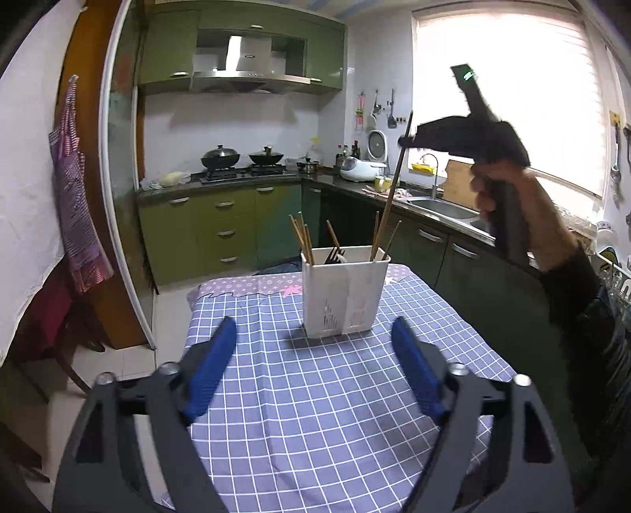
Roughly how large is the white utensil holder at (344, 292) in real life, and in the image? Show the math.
Real span ≈ 16.6 cm
Edges: (345, 247), (347, 334)
Span in pixels = √((347 - 345)² + (334 - 247)²) = 87 px
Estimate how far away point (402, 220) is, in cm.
110.3
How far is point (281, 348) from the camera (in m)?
0.411
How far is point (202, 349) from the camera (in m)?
0.094
